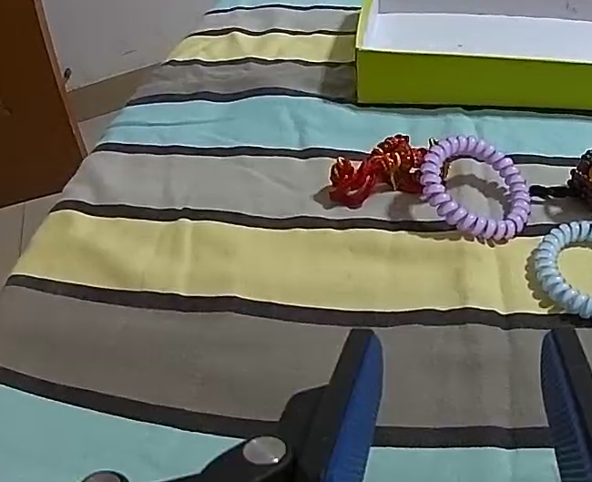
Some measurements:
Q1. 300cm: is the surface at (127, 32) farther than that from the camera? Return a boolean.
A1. False

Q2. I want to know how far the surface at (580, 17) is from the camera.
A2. 38.6cm.

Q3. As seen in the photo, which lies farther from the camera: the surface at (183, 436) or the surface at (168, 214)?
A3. The surface at (168, 214).

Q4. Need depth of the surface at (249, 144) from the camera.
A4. 30.6cm.

